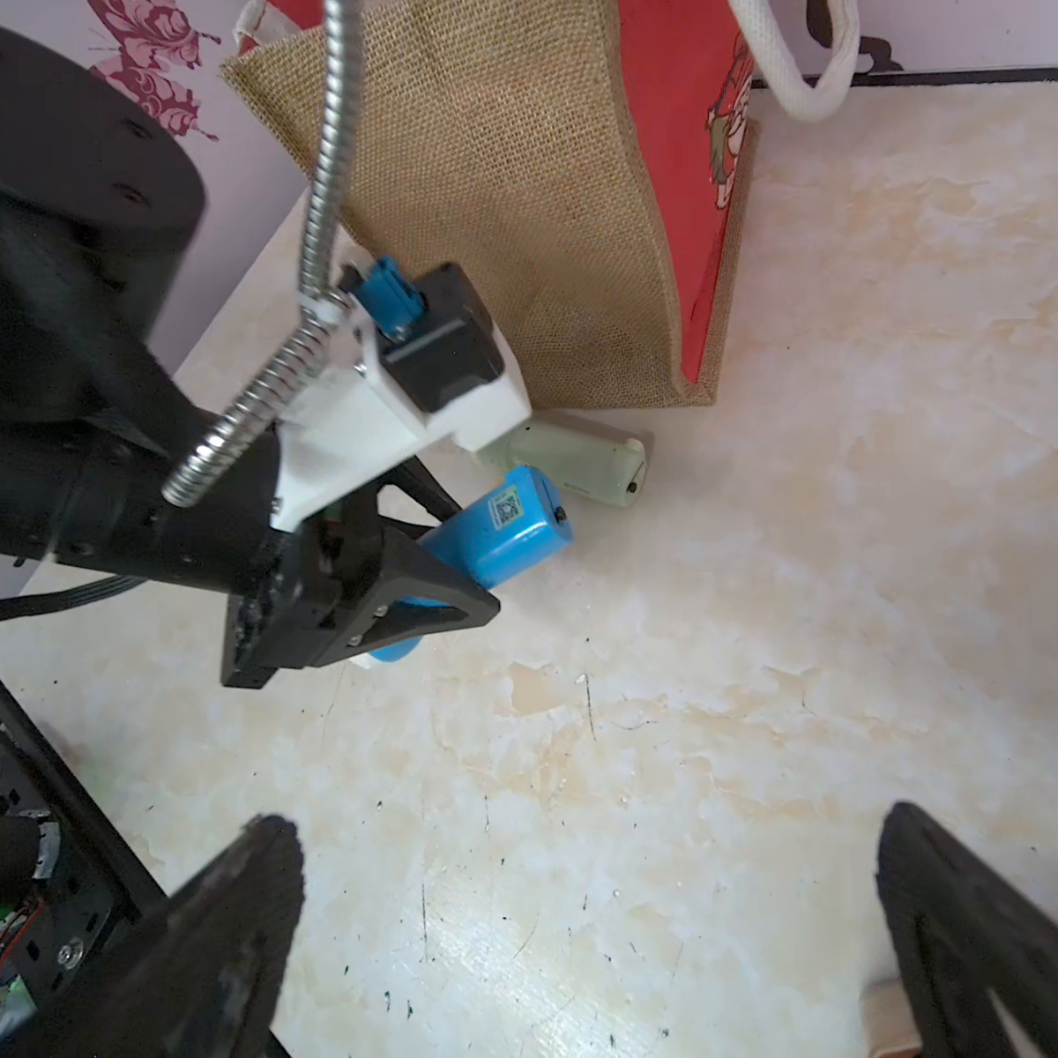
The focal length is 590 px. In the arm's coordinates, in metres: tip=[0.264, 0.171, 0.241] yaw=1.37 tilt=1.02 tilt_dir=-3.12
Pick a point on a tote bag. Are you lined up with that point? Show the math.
Tote bag: pixel (525, 227)
Where the gripper would land if lowered vertically: (755, 865)
Gap right in the image: about -0.064 m
Gap up in the image: about 0.266 m
Image right, in the arm's axes = (cos(yaw), sin(yaw)) = (cos(1.37), sin(1.37)) = (0.199, 0.980)
Image up, in the arm's axes = (-sin(yaw), cos(yaw)) = (-0.980, 0.199)
Move = gap right * image right + gap up * image up = -0.064 * (0.199, 0.980) + 0.266 * (-0.980, 0.199) = (-0.273, -0.010) m
Target = tip + move = (0.264, 0.171) + (-0.273, -0.010) = (-0.009, 0.161) m
Distance to move = sqrt((-0.273)^2 + (-0.010)^2) = 0.273 m
Lined up (within 0.02 m)? 0.273 >= 0.02, so no
